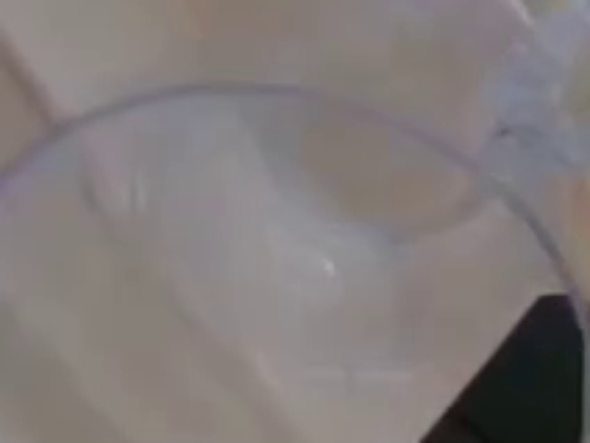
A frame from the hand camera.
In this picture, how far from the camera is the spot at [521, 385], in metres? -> 0.078m
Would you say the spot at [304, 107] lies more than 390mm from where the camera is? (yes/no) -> no
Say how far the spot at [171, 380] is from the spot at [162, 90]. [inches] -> 3.0in
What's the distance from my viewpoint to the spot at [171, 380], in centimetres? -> 24.0cm
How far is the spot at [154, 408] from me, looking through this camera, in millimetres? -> 245mm
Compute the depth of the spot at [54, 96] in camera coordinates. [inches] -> 8.3in
